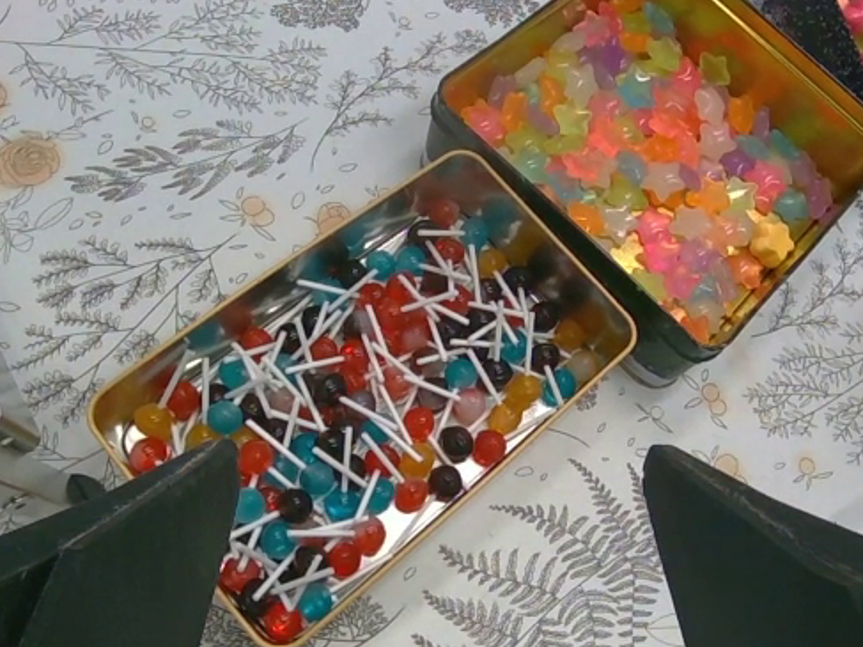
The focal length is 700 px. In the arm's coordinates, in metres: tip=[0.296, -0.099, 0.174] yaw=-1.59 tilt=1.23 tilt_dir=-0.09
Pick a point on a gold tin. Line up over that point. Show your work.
Gold tin: pixel (821, 116)
Going straight down, the gripper lands at: (382, 536)
Error right in the picture ≈ 0.218 m
Error up in the picture ≈ 0.215 m
Picture right, in the arm's axes = (cos(yaw), sin(yaw)) = (cos(-1.59), sin(-1.59)) = (-0.019, -1.000)
Picture up, in the arm's axes = (-sin(yaw), cos(yaw)) = (1.000, -0.019)
Move = error right × picture right + error up × picture up = 0.218 × (-0.019, -1.000) + 0.215 × (1.000, -0.019) = (0.211, -0.222) m
Target = tip + move = (0.296, -0.099) + (0.211, -0.222) = (0.507, -0.321) m
Distance to move = √(0.211² + (-0.222)²) = 0.306 m
Lined up to begin with (within 0.02 m)? 0.306 ≥ 0.02, so no
